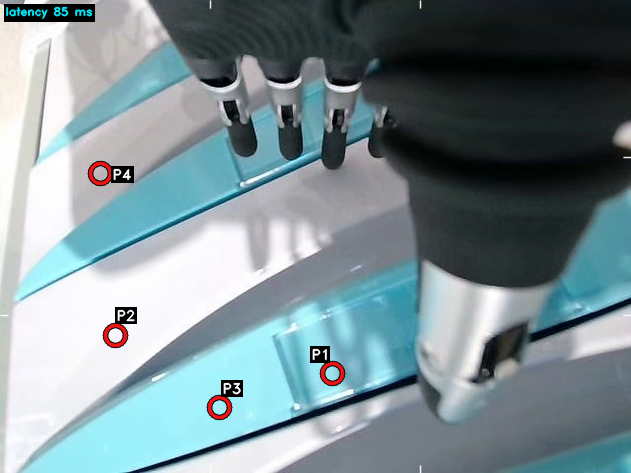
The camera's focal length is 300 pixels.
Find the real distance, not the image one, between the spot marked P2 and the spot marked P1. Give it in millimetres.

160 mm

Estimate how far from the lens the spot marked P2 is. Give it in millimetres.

211 mm

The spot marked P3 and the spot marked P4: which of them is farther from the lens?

The spot marked P4

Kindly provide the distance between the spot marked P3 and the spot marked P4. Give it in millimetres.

248 mm

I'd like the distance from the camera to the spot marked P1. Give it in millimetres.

140 mm

